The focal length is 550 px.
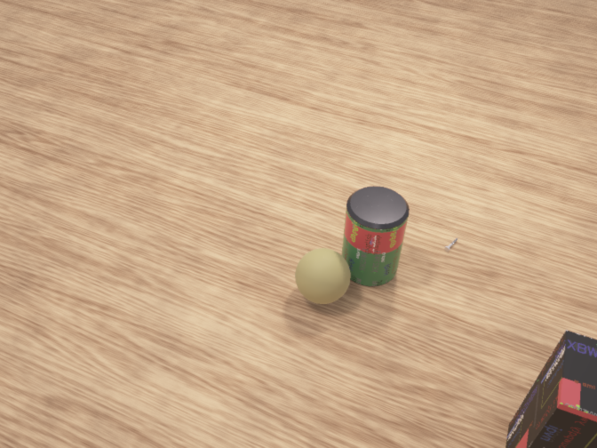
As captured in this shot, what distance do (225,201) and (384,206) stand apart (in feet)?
0.873

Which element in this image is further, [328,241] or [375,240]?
[328,241]

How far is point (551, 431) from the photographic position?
0.420 meters

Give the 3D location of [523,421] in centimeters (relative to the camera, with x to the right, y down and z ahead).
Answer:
(20.7, 18.2, 49.4)

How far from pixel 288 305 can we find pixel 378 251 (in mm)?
129

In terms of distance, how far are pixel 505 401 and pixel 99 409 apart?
426 mm

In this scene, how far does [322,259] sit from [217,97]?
0.491 meters

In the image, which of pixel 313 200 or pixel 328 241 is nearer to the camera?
pixel 328 241

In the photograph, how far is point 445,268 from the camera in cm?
71.2

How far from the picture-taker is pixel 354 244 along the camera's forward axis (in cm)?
64.6

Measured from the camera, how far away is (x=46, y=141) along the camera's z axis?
2.945 feet

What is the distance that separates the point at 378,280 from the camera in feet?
2.218

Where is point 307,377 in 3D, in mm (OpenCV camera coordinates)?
(11, 167, 597)

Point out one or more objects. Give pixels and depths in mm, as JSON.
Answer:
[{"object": "ball", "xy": [322, 276], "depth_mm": 624}, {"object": "can", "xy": [374, 234], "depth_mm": 619}]

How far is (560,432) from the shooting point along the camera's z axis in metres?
0.416

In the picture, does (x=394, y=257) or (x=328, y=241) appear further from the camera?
(x=328, y=241)

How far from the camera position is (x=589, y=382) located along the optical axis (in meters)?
0.405

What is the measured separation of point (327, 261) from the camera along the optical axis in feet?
2.066
